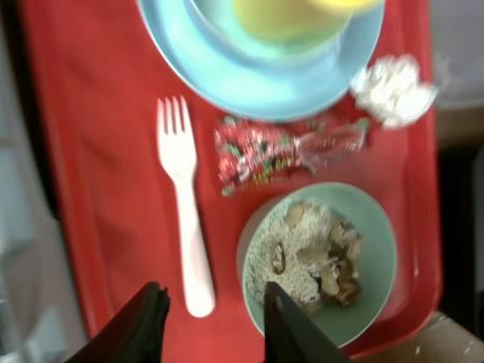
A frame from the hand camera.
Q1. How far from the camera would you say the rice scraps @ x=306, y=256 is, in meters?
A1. 0.248 meters

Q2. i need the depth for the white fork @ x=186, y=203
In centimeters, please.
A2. 23.4 centimeters

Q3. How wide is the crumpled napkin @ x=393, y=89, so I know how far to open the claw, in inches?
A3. 2.0 inches

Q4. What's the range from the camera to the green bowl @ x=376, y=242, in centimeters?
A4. 24.4 centimeters

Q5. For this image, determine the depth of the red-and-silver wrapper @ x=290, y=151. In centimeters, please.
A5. 25.0 centimeters

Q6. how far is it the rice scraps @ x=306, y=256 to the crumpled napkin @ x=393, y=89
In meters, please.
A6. 0.138 meters

